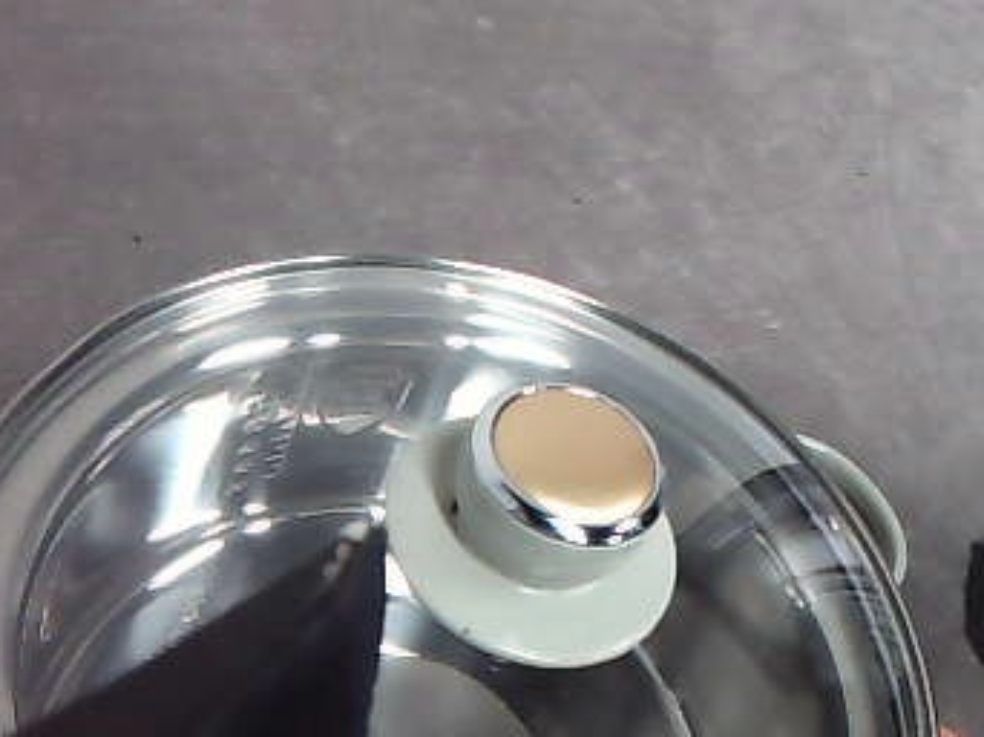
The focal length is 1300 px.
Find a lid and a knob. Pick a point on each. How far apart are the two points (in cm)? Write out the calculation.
Lid: pixel (202, 531), depth ≈ 33.9 cm
Knob: pixel (562, 487), depth ≈ 27.6 cm
Offset in the image plane ≈ 10.1 cm
Depth offset = 33.9 - 27.6 = 6.3 cm
Straight-line distance = √(offset in the image plane² + depth offset²) = √(10.1² + 6.3²) = 11.9 cm
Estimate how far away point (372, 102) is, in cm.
68.9
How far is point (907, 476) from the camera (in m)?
0.641
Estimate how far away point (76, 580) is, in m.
0.303
